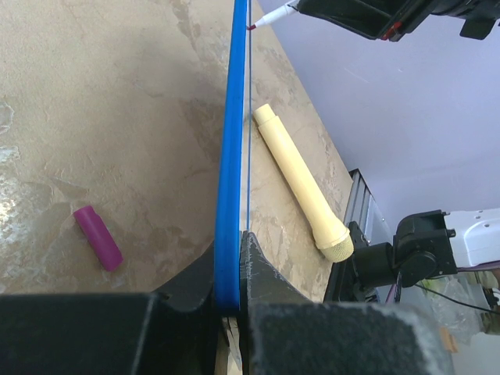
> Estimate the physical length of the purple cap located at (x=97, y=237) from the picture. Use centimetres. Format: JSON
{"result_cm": 4.2}
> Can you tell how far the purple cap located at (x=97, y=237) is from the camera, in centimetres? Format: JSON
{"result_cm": 18.3}
